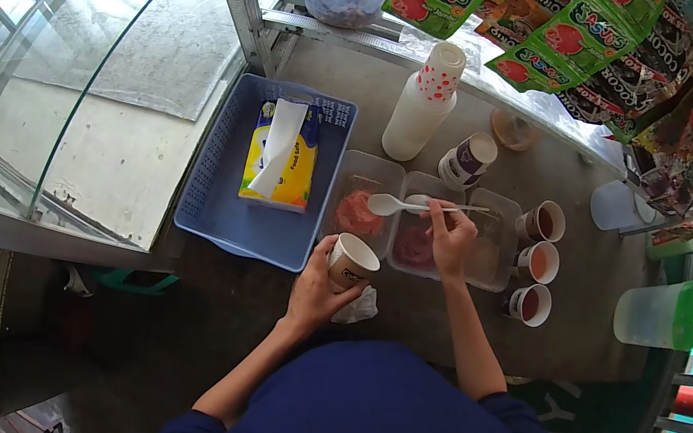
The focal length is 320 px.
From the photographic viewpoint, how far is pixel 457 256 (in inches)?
16.41

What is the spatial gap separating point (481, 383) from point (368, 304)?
8.96 inches

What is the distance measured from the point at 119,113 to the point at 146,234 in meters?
0.243

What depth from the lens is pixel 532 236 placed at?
51.9 cm

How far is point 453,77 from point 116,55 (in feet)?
2.045

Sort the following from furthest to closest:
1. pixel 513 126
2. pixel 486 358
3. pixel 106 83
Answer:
pixel 513 126
pixel 106 83
pixel 486 358

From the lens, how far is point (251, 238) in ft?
1.669

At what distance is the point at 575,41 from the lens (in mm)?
181

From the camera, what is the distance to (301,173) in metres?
0.484

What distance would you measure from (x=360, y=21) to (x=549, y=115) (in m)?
0.337

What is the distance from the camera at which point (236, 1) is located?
318 mm

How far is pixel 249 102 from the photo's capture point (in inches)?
20.32

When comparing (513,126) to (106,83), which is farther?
(513,126)

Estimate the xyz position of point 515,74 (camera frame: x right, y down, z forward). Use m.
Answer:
(0.174, -0.139, 0.264)

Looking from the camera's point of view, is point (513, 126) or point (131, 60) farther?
point (513, 126)

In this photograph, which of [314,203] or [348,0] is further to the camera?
[314,203]

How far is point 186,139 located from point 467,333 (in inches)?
19.95

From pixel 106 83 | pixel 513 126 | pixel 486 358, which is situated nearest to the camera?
pixel 486 358

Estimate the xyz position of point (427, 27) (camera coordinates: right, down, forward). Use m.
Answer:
(0.084, -0.182, 0.262)

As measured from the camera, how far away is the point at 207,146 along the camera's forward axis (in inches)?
18.07

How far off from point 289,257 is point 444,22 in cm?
40.1

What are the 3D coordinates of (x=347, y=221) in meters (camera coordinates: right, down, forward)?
(0.001, 0.008, 0.542)

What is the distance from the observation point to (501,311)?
1.822ft
